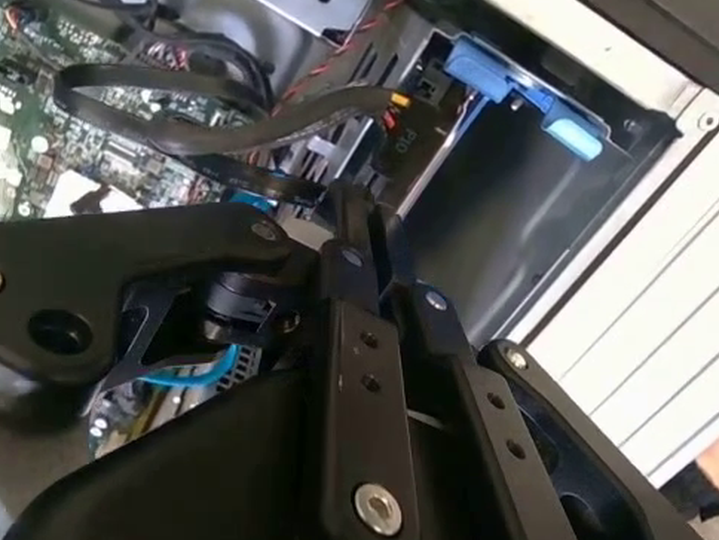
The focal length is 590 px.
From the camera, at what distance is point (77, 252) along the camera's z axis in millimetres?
82

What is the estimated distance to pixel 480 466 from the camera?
8.4cm

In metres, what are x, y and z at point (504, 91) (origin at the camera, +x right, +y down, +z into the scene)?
(0.037, -0.046, 0.152)

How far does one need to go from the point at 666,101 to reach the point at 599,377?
11.63 inches

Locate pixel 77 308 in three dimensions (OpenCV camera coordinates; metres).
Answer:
(-0.036, 0.005, 0.073)

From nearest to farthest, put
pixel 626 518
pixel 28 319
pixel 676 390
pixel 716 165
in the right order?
pixel 28 319 → pixel 626 518 → pixel 716 165 → pixel 676 390

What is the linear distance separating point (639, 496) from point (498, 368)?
0.106 feet

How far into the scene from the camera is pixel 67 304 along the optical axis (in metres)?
0.073

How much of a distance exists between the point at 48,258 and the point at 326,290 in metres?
0.046

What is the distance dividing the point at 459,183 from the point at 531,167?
51 millimetres

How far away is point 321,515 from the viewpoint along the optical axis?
0.064 m

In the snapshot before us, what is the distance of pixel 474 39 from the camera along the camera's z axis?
151 millimetres

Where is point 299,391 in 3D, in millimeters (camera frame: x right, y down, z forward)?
(-9, 18, 89)

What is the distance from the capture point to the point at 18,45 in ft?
0.905

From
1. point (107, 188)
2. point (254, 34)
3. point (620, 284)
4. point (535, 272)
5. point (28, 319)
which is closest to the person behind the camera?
point (28, 319)

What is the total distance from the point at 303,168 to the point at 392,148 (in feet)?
0.222

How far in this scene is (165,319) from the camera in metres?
0.103

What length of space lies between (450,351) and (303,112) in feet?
0.223

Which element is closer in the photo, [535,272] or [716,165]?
[535,272]

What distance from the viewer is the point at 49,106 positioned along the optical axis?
0.951ft

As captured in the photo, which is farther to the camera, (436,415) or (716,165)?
(716,165)

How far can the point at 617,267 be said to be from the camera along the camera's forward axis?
0.365 m

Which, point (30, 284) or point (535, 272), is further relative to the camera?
point (535, 272)
